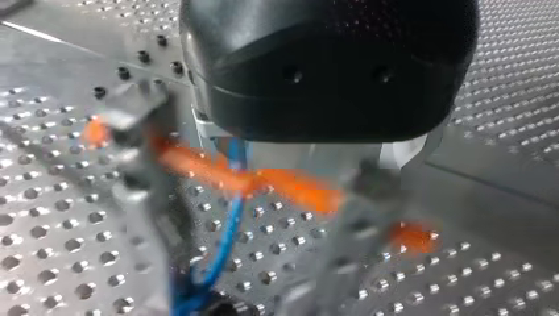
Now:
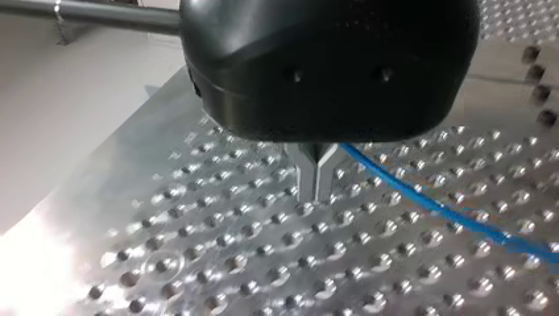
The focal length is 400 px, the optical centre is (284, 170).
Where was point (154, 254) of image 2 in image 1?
out of view
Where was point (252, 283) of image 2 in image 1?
out of view
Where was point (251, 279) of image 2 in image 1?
out of view
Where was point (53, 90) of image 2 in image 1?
out of view
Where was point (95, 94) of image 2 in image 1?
out of view
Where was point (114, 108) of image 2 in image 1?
out of view
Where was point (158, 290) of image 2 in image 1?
out of view
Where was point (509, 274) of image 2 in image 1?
out of view
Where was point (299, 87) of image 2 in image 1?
on the gripper
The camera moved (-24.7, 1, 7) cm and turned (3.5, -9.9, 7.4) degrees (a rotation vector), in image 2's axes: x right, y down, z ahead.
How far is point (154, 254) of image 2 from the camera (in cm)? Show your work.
Same point in image 1: out of view, so can't triangulate
Depth by eye ≈ 17.8 cm
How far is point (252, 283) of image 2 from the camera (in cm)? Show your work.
Same point in image 1: out of view, so can't triangulate
Depth by eye ≈ 16.4 cm
